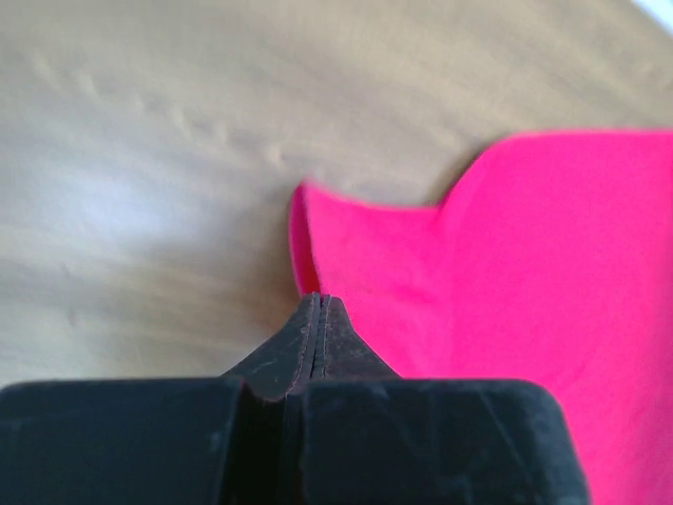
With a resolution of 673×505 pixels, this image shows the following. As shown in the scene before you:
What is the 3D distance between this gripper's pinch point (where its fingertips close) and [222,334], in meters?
0.136

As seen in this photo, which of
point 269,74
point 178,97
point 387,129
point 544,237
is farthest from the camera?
point 544,237

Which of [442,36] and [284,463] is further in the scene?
[442,36]

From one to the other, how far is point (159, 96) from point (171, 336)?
145mm

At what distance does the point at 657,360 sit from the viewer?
1.470 feet

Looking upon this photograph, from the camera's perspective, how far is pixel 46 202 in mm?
224

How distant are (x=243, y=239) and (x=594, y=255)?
1.126 ft

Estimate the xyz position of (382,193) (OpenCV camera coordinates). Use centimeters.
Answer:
(3.2, -4.9, 30.8)

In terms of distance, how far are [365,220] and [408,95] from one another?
0.107 meters

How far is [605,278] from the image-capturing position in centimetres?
41.1

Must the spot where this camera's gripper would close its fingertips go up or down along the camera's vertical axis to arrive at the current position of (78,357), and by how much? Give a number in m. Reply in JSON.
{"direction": "down", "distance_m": 0.040}

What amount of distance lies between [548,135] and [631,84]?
0.142m

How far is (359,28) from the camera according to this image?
299mm

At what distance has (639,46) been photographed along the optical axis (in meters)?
0.433

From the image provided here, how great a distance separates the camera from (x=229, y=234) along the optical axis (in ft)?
0.865

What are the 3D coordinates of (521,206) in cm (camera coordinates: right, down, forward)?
(16.1, -4.6, 36.3)

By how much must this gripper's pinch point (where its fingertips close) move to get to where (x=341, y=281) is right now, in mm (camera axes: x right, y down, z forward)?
(7, -1, 125)

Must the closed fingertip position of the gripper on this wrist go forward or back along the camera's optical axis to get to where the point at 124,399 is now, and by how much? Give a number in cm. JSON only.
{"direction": "back", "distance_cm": 11.6}

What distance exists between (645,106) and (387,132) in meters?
0.328

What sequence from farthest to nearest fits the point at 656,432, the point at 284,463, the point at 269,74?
the point at 656,432
the point at 269,74
the point at 284,463

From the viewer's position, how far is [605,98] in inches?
16.22

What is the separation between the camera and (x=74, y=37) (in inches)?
8.97

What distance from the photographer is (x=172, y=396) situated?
0.033 meters

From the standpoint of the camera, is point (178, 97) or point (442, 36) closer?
point (178, 97)

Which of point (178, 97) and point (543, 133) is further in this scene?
point (543, 133)

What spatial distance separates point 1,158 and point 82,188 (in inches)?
1.54

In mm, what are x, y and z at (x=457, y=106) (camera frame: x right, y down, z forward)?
(97, -125, 337)
